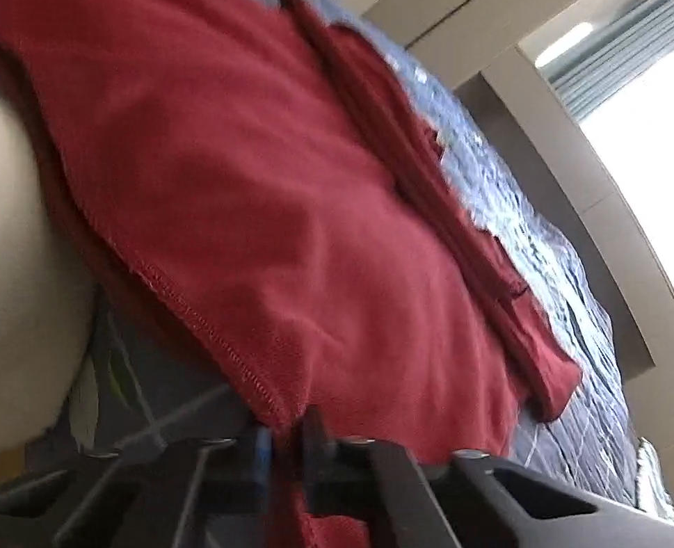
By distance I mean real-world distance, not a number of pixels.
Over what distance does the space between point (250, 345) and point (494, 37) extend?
2.113m

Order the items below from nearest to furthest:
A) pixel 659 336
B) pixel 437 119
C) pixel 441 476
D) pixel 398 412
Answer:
pixel 441 476
pixel 398 412
pixel 437 119
pixel 659 336

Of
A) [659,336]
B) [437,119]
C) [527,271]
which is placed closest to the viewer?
[527,271]

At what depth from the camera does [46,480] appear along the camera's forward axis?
73 millimetres

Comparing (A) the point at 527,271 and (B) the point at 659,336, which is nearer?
(A) the point at 527,271

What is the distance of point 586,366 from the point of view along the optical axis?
2.502ft

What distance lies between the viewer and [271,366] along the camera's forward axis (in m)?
0.137

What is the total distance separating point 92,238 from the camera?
0.463 feet

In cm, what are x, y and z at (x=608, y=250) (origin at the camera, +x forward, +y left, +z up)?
(180.5, -105.1, 9.9)

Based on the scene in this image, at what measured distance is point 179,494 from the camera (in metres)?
0.073

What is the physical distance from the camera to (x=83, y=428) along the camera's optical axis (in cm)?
16.6

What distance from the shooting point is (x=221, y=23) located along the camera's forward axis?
291mm

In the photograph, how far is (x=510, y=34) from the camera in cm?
185.6

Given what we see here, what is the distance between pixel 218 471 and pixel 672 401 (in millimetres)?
2158

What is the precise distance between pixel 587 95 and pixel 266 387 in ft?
8.122

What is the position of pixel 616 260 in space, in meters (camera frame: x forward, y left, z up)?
(1.794, -1.081, 0.059)

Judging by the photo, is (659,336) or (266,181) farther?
(659,336)

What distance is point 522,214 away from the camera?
1.176m

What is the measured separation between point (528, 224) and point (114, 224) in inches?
45.15

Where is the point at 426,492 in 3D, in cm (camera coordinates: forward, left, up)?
(7.8, -1.5, -3.5)

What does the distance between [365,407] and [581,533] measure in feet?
0.411

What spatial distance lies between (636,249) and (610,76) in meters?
0.887

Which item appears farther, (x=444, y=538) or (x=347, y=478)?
(x=347, y=478)
